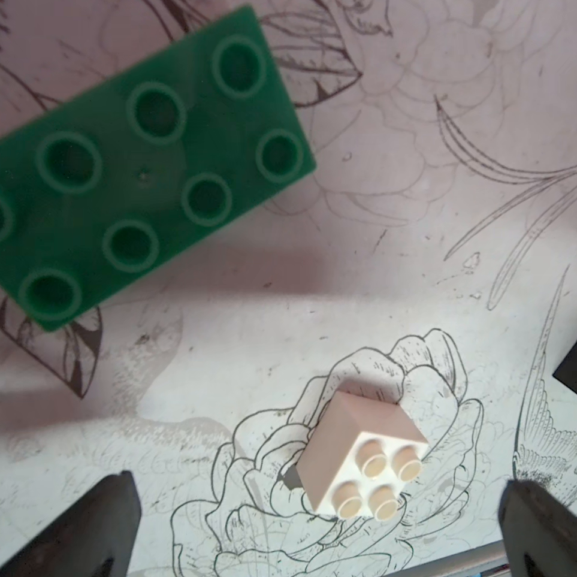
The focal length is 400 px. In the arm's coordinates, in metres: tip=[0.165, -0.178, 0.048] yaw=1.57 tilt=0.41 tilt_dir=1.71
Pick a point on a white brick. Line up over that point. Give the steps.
White brick: at (361, 455)
Going straight down, the gripper lands at: (273, 392)
Gap right in the picture ≈ 0.021 m
Gap up in the picture ≈ -0.014 m
Picture right, in the arm's axes = (cos(yaw), sin(yaw)) = (cos(1.57), sin(1.57)) = (0.001, 1.000)
Picture up, in the arm's axes = (-sin(yaw), cos(yaw)) = (-1.000, 0.001)
Move = gap right × picture right + gap up × picture up = 0.021 × (0.001, 1.000) + (-0.014) × (-1.000, 0.001) = (0.014, 0.021) m
Goal = tip + move = (0.165, -0.178) + (0.014, 0.021) = (0.179, -0.157) m
Distance to move = √(0.014² + 0.021²) = 0.025 m
Lined up already (within 0.02 m)? 0.025 ≥ 0.02, so no
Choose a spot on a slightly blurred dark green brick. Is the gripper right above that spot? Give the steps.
Slightly blurred dark green brick: at (114, 169)
Going straight down, the gripper lands at: (273, 392)
Gap right in the picture ≈ -0.032 m
Gap up in the picture ≈ 0.072 m
Picture right, in the arm's axes = (cos(yaw), sin(yaw)) = (cos(1.57), sin(1.57)) = (0.001, 1.000)
Picture up, in the arm's axes = (-sin(yaw), cos(yaw)) = (-1.000, 0.001)
Move = gap right × picture right + gap up × picture up = -0.032 × (0.001, 1.000) + 0.072 × (-1.000, 0.001) = (-0.072, -0.032) m
Goal = tip + move = (0.165, -0.178) + (-0.072, -0.032) = (0.093, -0.210) m
Distance to move = √((-0.072)² + (-0.032)²) = 0.079 m
Lined up (within 0.02 m)? 0.079 ≥ 0.02, so no
